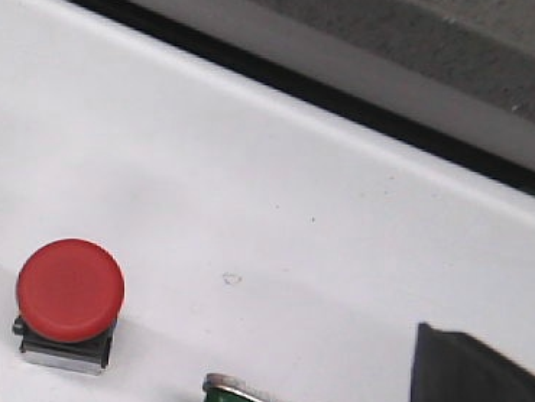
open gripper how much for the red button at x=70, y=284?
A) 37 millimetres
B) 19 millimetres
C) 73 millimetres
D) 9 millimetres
A) 37 millimetres
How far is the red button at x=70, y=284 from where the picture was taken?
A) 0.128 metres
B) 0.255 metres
B) 0.255 metres
